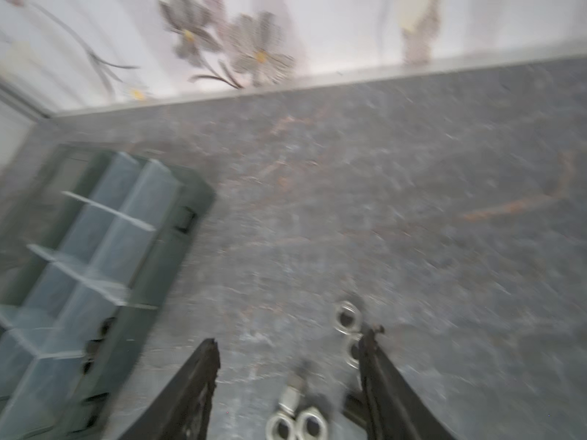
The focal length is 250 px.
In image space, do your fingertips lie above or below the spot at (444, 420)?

above

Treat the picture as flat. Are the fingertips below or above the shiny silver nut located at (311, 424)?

above

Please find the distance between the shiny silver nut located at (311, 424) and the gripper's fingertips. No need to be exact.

16 cm

